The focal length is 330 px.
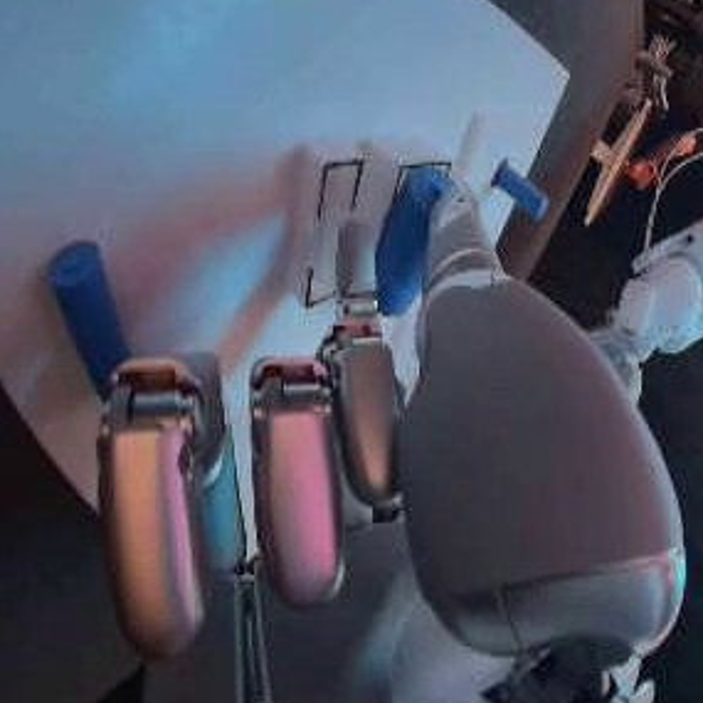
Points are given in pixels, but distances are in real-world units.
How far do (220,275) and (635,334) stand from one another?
0.419 metres

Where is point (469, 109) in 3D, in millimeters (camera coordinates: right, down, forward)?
(63, -110, 159)

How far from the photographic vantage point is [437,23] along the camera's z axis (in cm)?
11.0

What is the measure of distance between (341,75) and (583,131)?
18.51 inches

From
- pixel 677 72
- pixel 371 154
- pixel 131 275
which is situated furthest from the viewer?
pixel 677 72

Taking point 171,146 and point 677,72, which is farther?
point 677,72

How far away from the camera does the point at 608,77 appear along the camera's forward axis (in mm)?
318

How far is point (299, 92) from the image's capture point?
9.6 centimetres

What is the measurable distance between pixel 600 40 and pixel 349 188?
1.208 feet

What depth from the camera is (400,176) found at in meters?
0.128

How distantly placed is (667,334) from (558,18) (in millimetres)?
315

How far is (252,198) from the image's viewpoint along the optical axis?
0.110 m

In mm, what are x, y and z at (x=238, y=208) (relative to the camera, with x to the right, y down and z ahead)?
(-40, -38, 108)

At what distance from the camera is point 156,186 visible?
0.084m

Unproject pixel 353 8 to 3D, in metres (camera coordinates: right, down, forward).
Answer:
(-0.004, -0.090, 0.087)

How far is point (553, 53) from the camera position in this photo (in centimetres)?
18.5

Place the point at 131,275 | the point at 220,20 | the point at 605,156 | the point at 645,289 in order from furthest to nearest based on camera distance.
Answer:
the point at 605,156 → the point at 645,289 → the point at 131,275 → the point at 220,20

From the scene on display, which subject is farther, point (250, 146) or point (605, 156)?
point (605, 156)

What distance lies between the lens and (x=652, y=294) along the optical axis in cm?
27.8

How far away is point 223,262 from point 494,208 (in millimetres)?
241

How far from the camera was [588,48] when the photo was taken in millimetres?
221

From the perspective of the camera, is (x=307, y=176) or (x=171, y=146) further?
(x=307, y=176)

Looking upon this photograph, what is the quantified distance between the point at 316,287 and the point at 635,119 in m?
1.672
